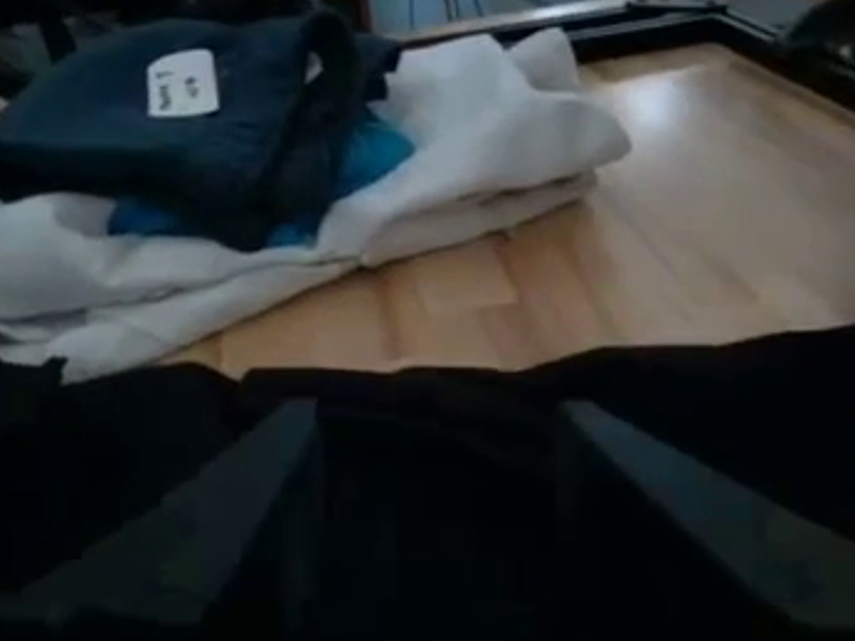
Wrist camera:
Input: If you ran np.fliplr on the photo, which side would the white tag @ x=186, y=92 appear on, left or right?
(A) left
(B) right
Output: B
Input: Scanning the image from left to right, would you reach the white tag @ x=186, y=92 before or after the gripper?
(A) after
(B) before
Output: B
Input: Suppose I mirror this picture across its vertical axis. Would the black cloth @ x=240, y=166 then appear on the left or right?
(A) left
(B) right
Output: B
